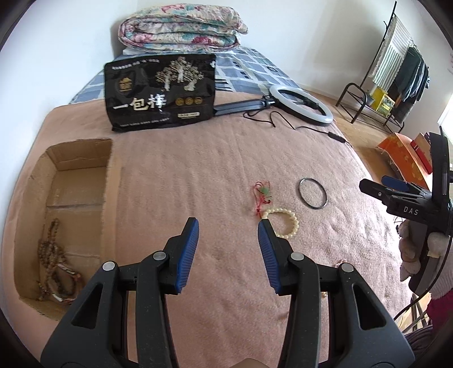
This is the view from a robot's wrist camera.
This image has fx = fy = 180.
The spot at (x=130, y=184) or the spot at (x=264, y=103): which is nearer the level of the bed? The spot at (x=130, y=184)
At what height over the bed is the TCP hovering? 110 millimeters
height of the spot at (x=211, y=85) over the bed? 84 millimeters
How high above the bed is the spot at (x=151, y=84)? 93 millimeters
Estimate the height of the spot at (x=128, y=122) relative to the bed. 22 millimeters
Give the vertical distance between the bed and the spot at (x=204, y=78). 97 millimeters
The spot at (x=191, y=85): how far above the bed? 83 millimeters
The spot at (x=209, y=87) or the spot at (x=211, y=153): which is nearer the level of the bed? The spot at (x=211, y=153)
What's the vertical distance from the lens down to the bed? 232 millimeters
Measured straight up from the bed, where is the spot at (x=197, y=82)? 90 millimeters
